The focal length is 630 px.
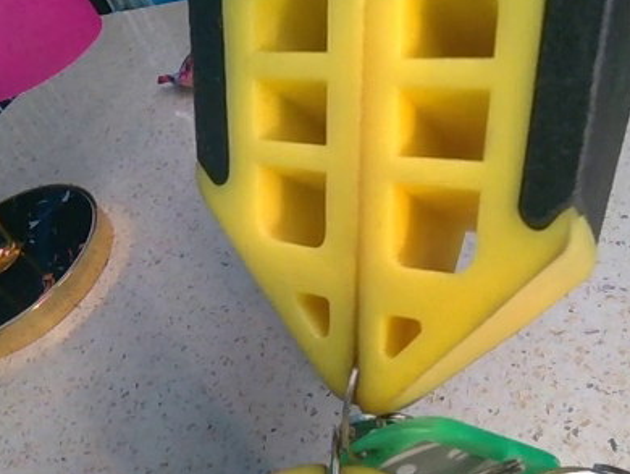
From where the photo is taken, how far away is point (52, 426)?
1.123 ft

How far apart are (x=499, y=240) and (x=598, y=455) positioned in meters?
0.208

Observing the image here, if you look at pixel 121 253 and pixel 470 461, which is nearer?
pixel 470 461

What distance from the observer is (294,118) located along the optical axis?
0.286 ft

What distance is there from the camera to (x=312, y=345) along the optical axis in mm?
86

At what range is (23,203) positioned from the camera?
0.485 meters

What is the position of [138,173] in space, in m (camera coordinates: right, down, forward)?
(-0.138, -0.049, 0.498)

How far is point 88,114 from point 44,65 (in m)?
0.310

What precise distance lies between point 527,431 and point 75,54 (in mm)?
277

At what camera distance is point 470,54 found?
7.8cm

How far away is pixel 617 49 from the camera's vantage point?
6.7 cm

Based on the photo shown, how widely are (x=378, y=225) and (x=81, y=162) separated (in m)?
0.514

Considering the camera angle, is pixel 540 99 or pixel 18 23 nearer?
pixel 540 99

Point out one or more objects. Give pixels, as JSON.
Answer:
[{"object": "keyring", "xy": [336, 435]}]

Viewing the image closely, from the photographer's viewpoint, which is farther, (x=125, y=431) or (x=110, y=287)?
(x=110, y=287)

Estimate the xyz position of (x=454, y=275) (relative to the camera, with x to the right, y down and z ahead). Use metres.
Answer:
(0.016, 0.005, 0.073)

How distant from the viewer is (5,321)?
388mm

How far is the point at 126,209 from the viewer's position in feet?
1.536
